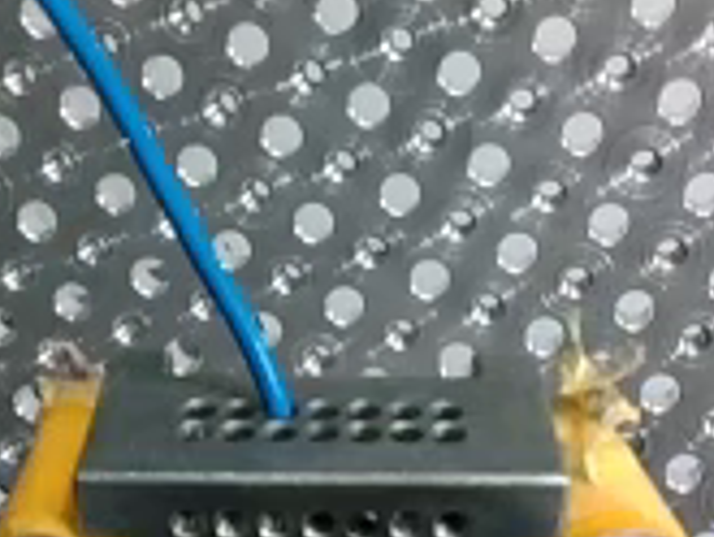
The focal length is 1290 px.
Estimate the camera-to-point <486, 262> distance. 283 millimetres
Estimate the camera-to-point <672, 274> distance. 279 millimetres
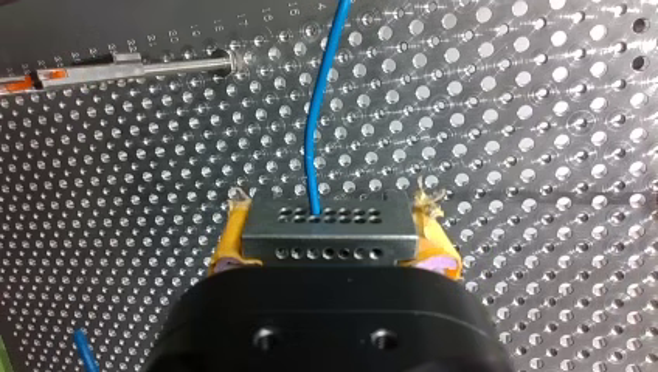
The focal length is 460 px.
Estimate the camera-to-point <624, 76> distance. 262 millimetres
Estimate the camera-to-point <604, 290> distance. 302 millimetres
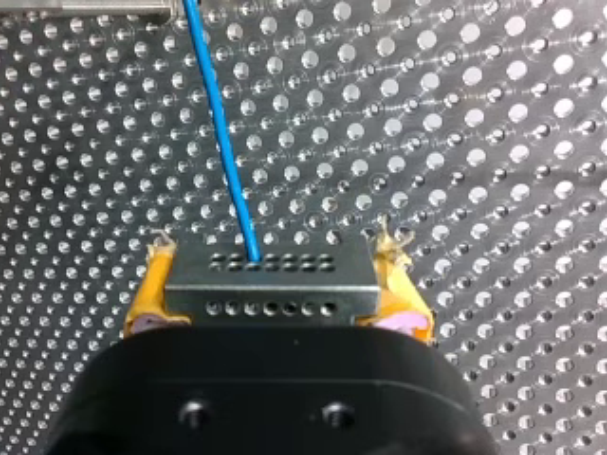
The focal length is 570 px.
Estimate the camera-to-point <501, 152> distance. 291 millimetres
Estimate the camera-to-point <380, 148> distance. 308 millimetres
